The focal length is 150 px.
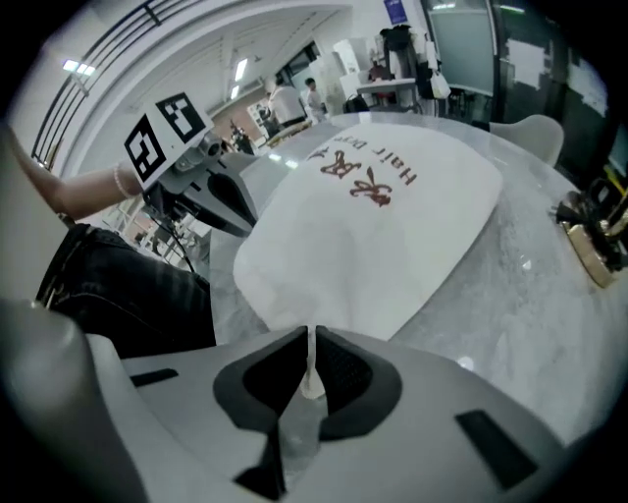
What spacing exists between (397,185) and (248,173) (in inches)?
21.00

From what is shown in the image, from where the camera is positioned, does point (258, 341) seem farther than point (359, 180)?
No

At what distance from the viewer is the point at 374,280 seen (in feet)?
0.378

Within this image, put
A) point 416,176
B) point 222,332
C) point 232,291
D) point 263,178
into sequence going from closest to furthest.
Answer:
point 416,176 → point 222,332 → point 232,291 → point 263,178

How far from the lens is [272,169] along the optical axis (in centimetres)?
38.7

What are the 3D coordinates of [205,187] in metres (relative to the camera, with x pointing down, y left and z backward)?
(-0.082, 0.128, -0.145)

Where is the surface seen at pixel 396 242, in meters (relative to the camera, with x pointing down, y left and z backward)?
(-0.011, -0.068, -0.110)

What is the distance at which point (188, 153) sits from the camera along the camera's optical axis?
11.4 cm

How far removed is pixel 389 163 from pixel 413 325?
136mm

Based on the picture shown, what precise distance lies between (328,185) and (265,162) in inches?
18.31

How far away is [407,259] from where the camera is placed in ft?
0.352

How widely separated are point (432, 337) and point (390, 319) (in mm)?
37

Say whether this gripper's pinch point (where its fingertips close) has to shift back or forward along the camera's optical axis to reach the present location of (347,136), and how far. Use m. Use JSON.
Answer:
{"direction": "forward", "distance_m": 0.029}

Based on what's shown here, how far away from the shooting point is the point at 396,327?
0.330ft

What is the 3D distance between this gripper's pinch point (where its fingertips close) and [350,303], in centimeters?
4.2

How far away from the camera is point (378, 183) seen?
113 mm

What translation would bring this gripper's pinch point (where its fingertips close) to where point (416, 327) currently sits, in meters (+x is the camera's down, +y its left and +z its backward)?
(0.003, -0.087, 0.011)

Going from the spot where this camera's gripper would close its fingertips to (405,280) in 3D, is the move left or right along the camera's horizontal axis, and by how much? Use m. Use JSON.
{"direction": "right", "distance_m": 0.080}

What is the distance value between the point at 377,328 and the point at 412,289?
42mm

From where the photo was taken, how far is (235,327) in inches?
6.26

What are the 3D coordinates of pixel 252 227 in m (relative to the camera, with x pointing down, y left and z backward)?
(-0.039, 0.084, -0.196)

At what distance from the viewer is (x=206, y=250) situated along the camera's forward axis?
176.2 cm

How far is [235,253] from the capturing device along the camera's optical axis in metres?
0.234

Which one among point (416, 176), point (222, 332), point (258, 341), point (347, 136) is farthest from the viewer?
point (222, 332)

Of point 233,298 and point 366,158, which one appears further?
point 233,298

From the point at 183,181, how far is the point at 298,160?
297 millimetres
